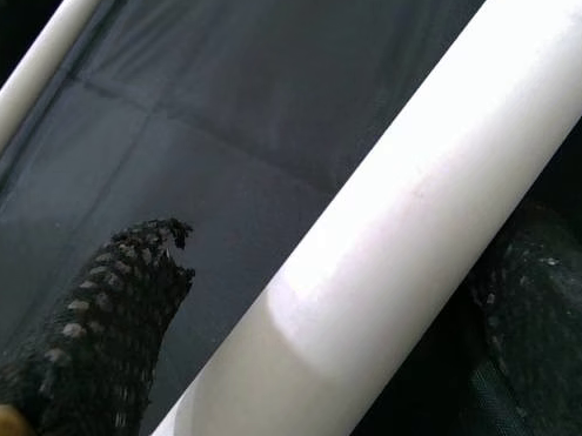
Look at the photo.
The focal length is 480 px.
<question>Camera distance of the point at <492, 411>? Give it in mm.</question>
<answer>88</answer>
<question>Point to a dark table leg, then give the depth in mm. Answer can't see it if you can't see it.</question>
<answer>can't see it</answer>
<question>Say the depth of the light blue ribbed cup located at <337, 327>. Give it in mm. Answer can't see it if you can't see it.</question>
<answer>can't see it</answer>
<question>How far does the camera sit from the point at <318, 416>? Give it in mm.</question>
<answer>82</answer>
